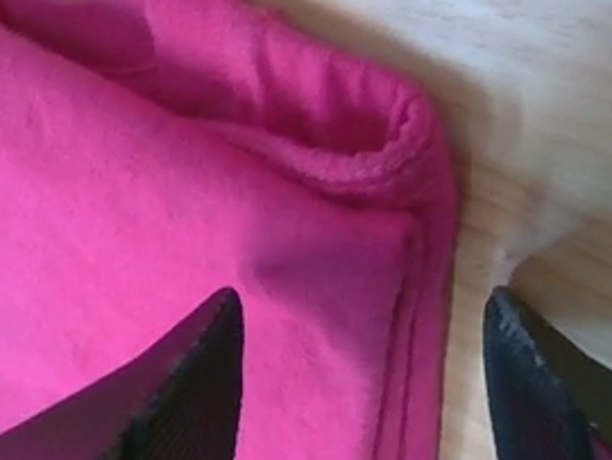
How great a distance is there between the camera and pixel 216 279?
6.28 inches

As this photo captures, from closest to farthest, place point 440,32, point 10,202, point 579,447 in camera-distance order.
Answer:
point 579,447 < point 440,32 < point 10,202

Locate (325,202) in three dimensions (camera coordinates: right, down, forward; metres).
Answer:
(0.003, -0.004, 0.142)

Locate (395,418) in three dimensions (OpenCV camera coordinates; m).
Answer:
(0.016, 0.034, 0.158)

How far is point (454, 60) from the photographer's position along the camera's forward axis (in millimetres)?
132

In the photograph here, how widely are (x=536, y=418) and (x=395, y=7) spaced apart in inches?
2.60

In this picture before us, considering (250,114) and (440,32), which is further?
(250,114)

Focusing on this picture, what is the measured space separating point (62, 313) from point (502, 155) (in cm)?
11.4

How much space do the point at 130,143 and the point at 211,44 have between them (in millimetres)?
23

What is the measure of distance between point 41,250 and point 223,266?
2.18 inches

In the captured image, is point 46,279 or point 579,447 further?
point 46,279

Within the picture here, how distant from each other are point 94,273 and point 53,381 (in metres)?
0.05

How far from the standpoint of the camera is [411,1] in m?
0.13

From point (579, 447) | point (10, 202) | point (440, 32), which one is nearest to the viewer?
point (579, 447)

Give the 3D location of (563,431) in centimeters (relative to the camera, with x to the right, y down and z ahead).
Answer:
(2.7, 2.1, 9.1)

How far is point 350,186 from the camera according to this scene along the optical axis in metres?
0.14

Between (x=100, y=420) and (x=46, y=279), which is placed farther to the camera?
(x=46, y=279)

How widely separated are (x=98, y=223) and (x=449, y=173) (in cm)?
7.2

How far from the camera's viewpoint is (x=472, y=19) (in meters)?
0.13

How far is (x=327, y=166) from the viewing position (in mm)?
139

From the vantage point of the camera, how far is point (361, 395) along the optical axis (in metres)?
0.15

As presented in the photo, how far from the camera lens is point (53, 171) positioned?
17.3 cm

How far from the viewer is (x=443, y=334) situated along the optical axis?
15.6 centimetres
